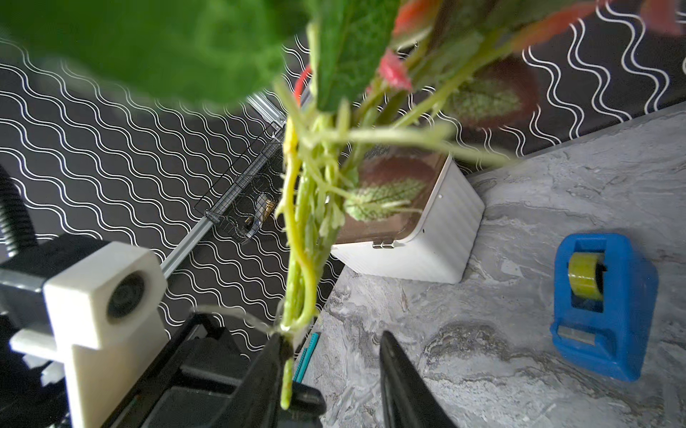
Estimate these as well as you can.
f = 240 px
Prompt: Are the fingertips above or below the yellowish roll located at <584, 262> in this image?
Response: Below

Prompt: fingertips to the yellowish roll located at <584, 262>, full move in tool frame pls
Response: 24.1cm to the right, 5.7cm down, 12.4cm forward

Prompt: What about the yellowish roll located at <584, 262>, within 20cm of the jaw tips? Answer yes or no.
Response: No

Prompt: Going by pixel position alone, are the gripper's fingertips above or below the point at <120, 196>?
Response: Below

